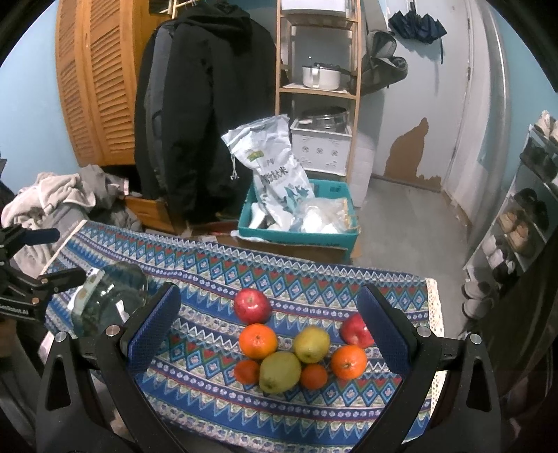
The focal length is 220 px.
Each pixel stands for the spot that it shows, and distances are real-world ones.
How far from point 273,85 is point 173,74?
1.223 feet

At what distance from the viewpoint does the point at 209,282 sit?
0.448m

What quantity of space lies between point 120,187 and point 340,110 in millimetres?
1142

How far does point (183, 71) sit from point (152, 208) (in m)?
0.703

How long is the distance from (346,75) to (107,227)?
1.081m

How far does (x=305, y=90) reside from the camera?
2.135 ft

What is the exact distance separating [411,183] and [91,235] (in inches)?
79.86

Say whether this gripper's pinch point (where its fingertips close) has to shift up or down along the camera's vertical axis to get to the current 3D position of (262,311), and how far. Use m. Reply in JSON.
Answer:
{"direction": "down", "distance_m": 0.118}

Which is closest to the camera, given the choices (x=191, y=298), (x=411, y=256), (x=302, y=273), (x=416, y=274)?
(x=191, y=298)

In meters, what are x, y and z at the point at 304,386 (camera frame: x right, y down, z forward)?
(0.056, 0.263, 0.274)

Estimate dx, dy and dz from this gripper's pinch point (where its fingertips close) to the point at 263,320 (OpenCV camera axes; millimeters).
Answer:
(-13, 137, 240)

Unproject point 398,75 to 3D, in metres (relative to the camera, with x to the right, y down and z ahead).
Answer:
(0.447, -0.523, 0.511)

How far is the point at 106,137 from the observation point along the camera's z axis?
0.758 m

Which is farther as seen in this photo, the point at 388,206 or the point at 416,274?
the point at 388,206

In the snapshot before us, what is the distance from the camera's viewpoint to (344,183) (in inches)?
29.46

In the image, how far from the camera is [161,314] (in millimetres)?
86

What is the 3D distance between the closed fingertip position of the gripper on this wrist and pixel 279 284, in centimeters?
33.4

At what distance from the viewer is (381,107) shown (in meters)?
0.863

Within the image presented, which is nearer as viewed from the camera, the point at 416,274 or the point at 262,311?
the point at 262,311

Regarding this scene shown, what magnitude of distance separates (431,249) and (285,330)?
3.536ft

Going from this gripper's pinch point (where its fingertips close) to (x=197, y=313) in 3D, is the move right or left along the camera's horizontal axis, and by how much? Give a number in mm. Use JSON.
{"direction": "left", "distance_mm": 147}

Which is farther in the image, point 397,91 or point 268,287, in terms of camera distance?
point 397,91

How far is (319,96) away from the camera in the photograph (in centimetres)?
85.2

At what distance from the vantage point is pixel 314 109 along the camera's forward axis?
2.712ft

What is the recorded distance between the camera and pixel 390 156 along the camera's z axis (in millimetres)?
1402

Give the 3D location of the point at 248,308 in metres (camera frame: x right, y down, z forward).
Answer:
(-0.039, 0.148, 0.364)

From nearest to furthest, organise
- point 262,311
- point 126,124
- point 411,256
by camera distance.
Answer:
1. point 262,311
2. point 126,124
3. point 411,256
